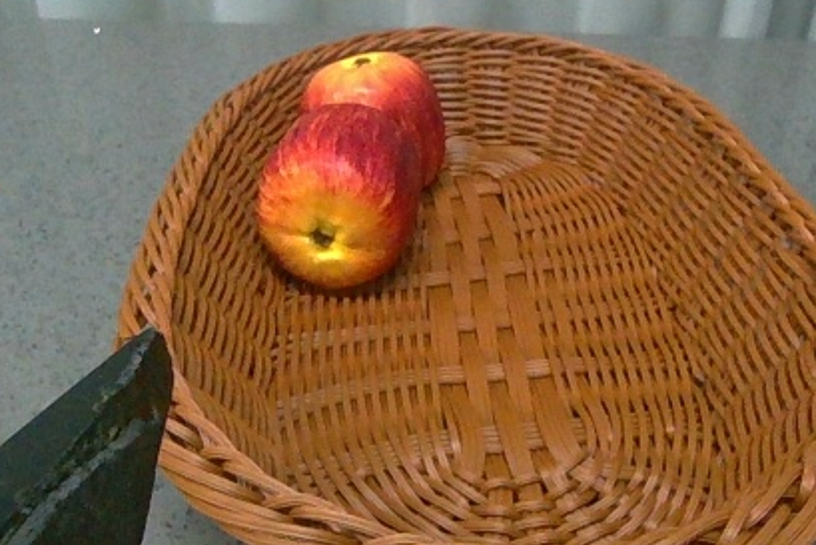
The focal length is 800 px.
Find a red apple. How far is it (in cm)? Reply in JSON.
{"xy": [388, 82], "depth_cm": 36.0}
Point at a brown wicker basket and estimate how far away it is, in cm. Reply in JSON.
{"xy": [551, 432], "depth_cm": 26.7}
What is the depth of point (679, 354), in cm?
29.9
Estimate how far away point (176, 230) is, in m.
0.276
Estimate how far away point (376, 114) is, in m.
0.333
